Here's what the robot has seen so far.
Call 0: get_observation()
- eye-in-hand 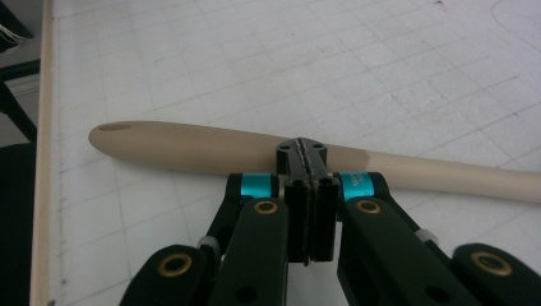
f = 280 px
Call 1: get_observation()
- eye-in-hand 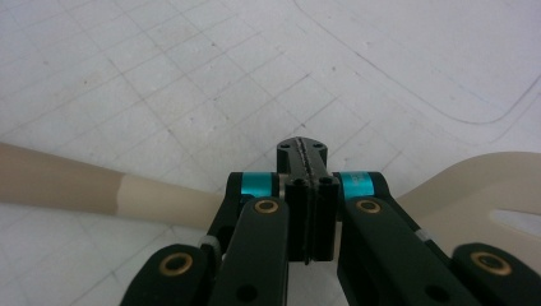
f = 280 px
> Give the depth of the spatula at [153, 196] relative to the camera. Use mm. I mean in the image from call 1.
Approx. 105 mm
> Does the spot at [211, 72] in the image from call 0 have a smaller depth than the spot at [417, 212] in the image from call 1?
No
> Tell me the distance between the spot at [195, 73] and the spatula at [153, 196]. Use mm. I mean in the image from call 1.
Approx. 66 mm
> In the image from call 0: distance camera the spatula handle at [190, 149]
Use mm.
Approx. 102 mm
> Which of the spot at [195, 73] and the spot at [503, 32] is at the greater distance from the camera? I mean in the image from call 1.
The spot at [503, 32]
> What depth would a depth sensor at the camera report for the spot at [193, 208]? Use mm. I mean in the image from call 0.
Approx. 114 mm
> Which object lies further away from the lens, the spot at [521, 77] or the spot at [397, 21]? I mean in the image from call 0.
The spot at [397, 21]
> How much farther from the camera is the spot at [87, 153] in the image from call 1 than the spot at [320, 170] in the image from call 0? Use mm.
40 mm
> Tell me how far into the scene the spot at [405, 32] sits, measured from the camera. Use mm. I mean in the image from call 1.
Approx. 162 mm
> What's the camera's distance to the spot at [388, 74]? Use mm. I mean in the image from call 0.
Approx. 157 mm
